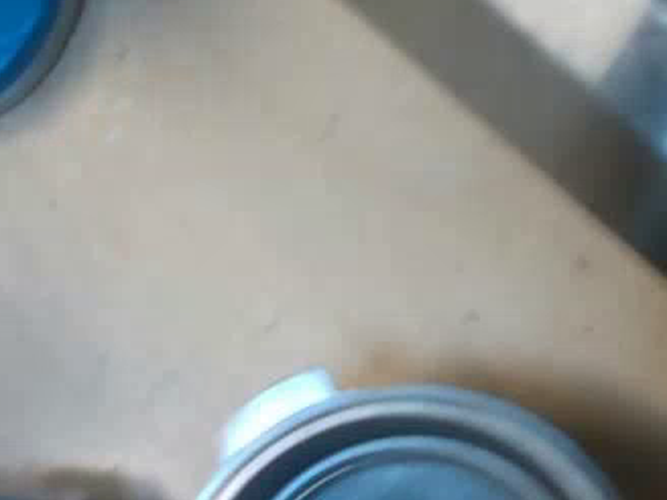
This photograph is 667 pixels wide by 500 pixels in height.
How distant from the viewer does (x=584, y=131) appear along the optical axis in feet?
0.473

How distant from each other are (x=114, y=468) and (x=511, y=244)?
0.069 m

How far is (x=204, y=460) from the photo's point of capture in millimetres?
189

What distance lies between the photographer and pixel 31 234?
0.649 ft

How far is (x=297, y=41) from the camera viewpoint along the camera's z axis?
0.195 meters

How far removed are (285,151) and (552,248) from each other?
43mm

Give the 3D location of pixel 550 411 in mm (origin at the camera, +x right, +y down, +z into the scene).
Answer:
(32, 24, 182)

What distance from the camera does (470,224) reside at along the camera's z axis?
0.615 ft

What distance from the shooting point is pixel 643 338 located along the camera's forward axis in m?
0.181

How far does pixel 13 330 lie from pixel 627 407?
0.094 m

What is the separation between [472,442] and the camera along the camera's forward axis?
0.153 metres

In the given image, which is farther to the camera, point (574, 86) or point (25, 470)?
point (25, 470)

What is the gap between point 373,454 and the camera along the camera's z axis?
6.15 inches

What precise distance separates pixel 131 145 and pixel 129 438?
45 mm

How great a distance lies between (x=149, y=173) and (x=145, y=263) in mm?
14

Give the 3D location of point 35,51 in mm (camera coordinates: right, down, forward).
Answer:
(-44, -29, 193)

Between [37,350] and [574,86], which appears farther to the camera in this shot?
[37,350]

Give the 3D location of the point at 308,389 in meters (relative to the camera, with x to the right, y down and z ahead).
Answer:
(-0.004, 0.021, 0.186)

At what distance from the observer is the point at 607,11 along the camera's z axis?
5.26 inches

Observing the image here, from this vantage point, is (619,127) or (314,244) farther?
(314,244)

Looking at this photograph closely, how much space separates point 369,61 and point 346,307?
38mm
